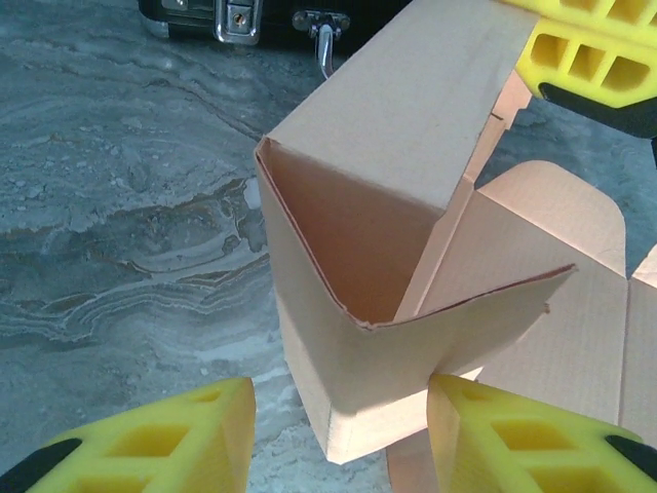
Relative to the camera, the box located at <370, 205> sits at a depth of 3.1 inches.
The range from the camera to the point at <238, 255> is 7.0 inches.
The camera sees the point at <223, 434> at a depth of 2.8 inches.
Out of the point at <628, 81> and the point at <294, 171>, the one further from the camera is the point at <628, 81>.
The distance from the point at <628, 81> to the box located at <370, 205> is 4.1 inches.
